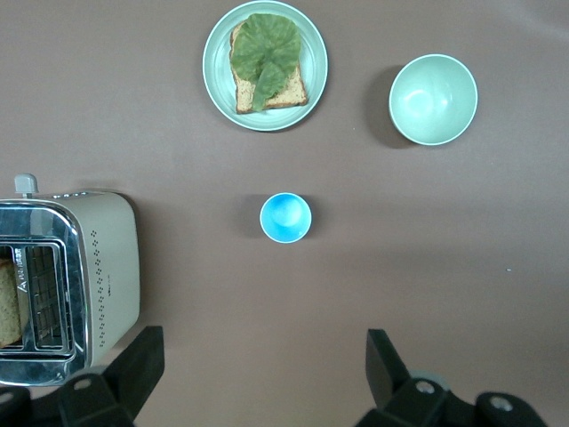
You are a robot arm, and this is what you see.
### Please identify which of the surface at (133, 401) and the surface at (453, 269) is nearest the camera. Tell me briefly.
The surface at (133, 401), it seems.

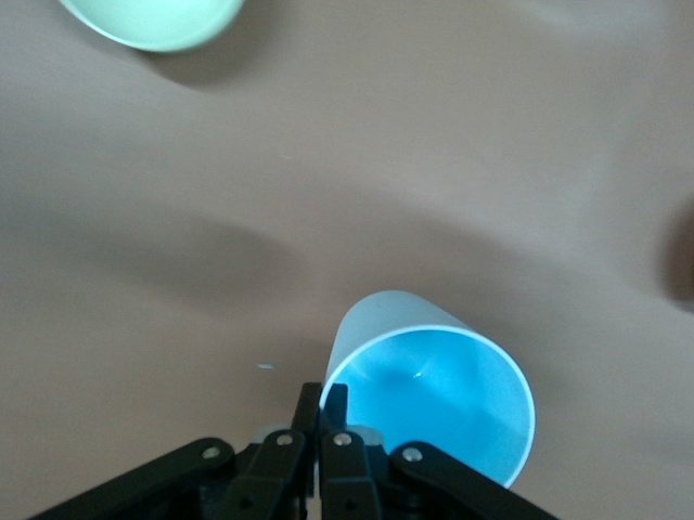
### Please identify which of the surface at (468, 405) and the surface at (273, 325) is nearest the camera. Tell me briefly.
The surface at (468, 405), it seems.

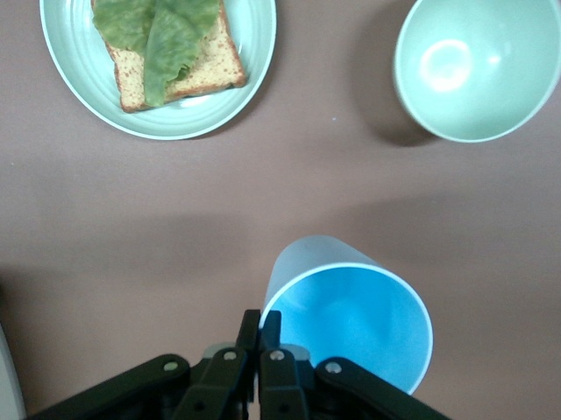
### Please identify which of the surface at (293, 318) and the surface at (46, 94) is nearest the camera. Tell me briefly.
The surface at (293, 318), it seems.

